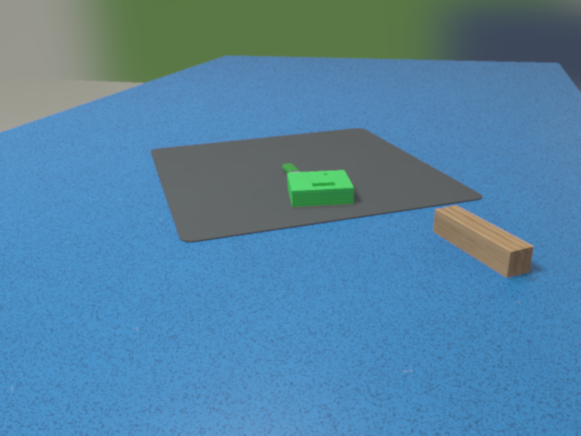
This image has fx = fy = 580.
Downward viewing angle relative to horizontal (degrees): 23°
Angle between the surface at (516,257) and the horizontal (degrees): 90°
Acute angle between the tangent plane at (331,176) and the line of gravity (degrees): 90°
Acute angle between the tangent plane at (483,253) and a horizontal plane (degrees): 90°
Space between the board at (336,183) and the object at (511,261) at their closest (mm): 95 mm
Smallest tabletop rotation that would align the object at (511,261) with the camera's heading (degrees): 22°
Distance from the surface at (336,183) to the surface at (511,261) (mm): 207 mm
